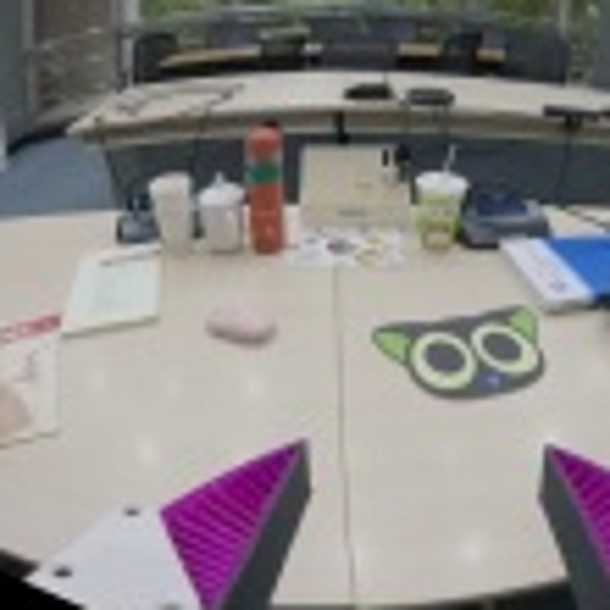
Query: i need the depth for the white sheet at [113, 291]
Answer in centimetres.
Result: 80.7cm
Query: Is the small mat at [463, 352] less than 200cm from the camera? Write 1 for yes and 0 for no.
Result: 1
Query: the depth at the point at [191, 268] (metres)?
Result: 0.870m
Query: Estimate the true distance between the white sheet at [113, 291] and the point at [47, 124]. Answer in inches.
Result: 207.1in
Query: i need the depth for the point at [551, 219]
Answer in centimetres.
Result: 97.3cm
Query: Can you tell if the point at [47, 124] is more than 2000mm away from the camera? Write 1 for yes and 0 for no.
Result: 1
